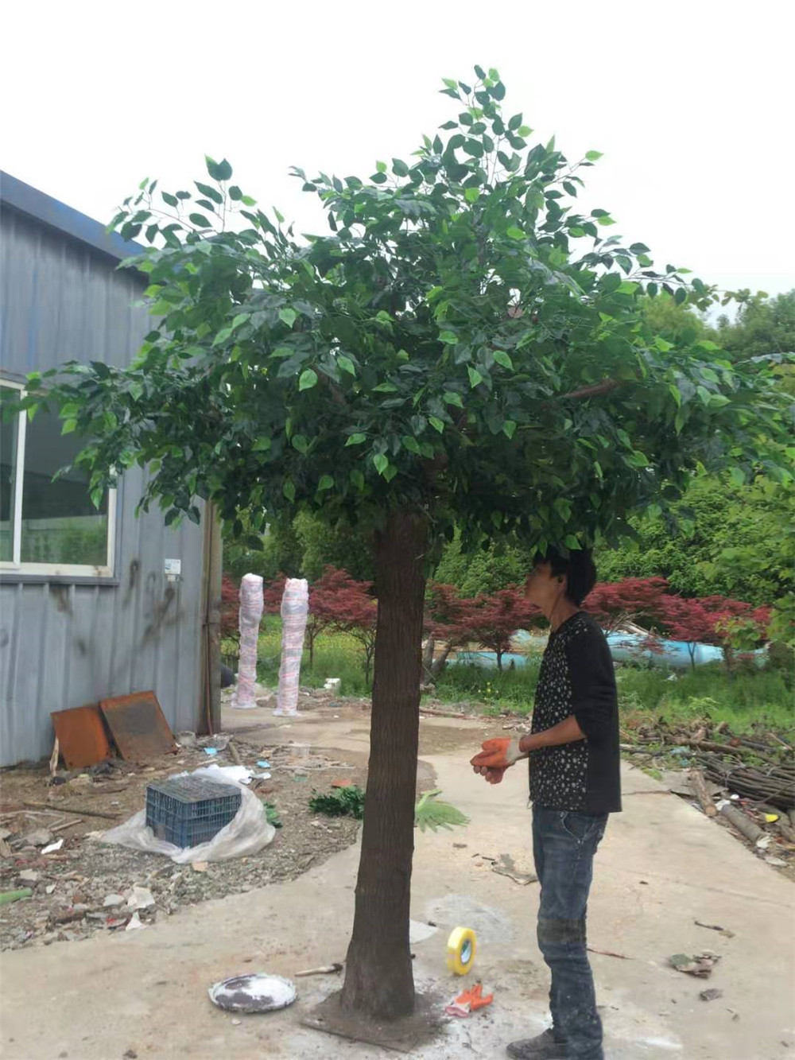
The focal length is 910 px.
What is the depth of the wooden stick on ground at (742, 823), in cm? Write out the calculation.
Edges: (723, 805), (759, 840)
Physical size ≈ 36.4 cm
Apparent size = √((759 − 723)² + (840 − 805)²) = 50 px
Depth = focal length × physical size ÷ apparent size = 910 × 36.4 ÷ 50 = 662.5 cm
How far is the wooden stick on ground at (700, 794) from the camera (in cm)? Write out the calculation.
Edges: (692, 769), (714, 817)
Physical size ≈ 42.1 cm
Apparent size = √((714 − 692)² + (817 − 769)²) = 53 px
Depth = focal length × physical size ÷ apparent size = 910 × 42.1 ÷ 53 = 722.8 cm
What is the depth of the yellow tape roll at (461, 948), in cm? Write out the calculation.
Edges: (462, 927), (459, 976)
Physical size ≈ 20.4 cm
Apparent size = √((462 − 459)² + (976 − 927)²) = 49 px
Depth = focal length × physical size ÷ apparent size = 910 × 20.4 ÷ 49 = 378.9 cm
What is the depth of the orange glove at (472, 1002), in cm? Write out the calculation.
Edges: (447, 1015), (491, 991)
Physical size ≈ 19.1 cm
Apparent size = √((491 − 447)² + (1015 − 991)²) = 50 px
Depth = focal length × physical size ÷ apparent size = 910 × 19.1 ÷ 50 = 347.6 cm
